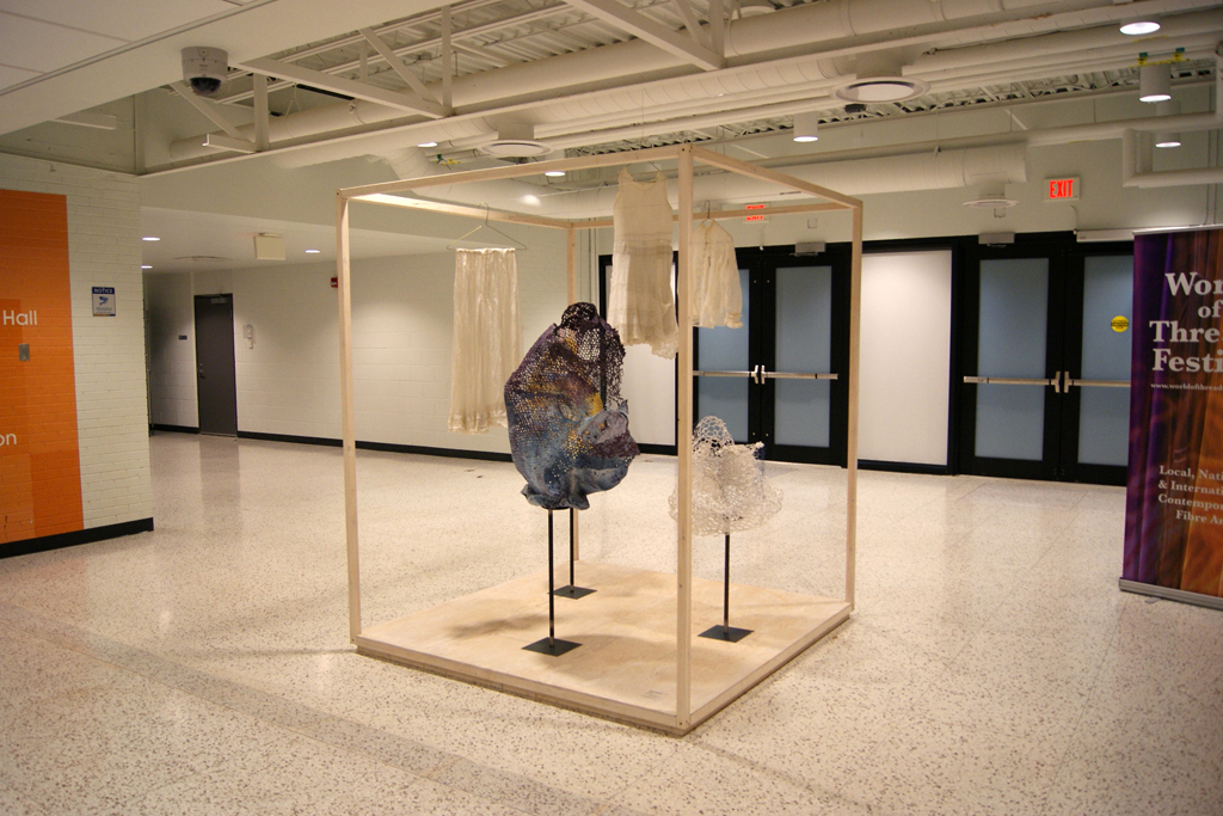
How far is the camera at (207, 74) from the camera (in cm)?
330.3
